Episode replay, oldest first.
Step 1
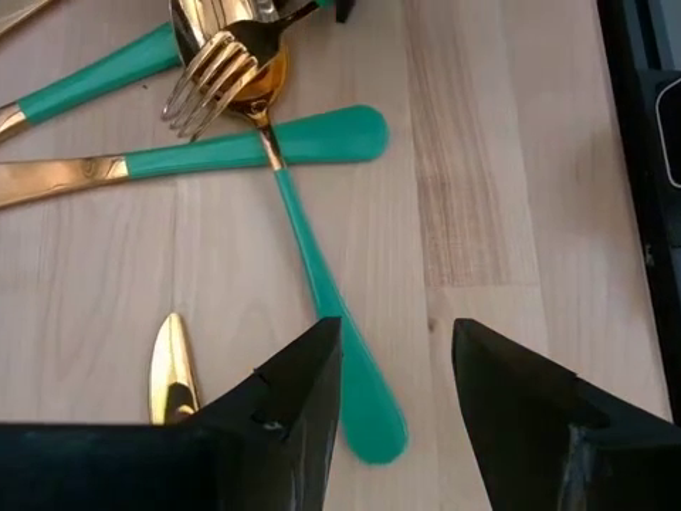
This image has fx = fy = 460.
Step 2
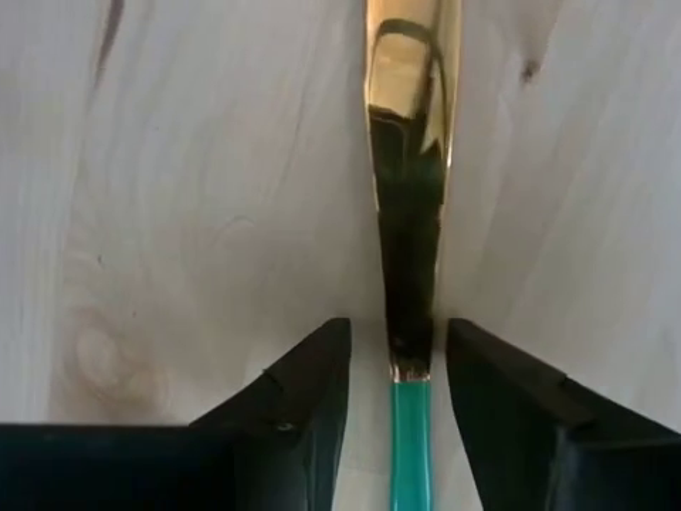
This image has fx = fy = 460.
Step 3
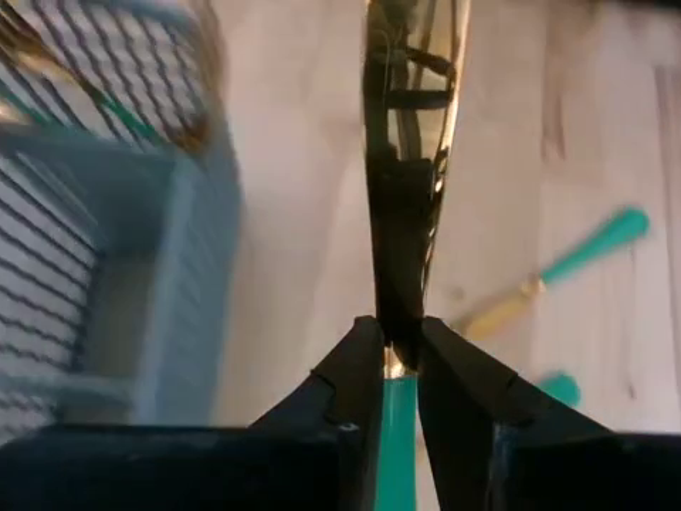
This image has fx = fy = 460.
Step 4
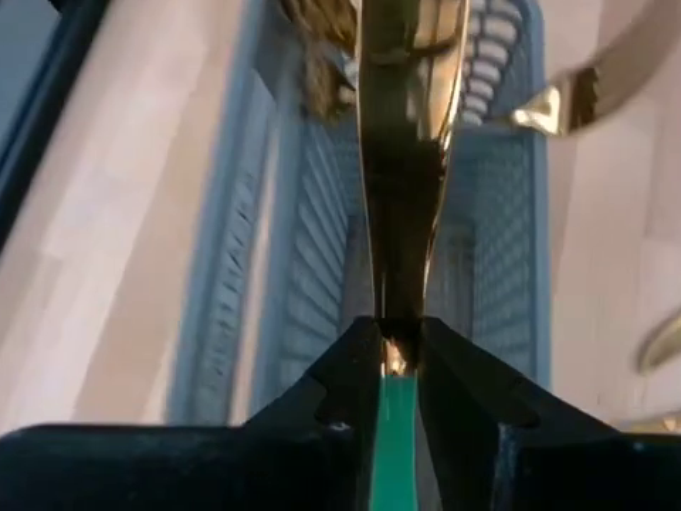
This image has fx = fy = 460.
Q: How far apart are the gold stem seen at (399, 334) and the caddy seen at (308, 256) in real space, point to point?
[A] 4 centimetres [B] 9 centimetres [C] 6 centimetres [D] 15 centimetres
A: B
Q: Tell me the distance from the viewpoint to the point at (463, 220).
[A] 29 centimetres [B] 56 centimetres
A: A
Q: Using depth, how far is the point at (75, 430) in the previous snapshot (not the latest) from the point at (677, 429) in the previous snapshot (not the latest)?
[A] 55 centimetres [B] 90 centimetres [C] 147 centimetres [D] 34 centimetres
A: D
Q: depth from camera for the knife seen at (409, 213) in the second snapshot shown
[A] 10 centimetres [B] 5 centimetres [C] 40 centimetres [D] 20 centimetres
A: A
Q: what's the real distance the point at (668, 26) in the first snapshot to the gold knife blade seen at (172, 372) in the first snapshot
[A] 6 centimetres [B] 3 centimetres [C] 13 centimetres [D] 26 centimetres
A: D
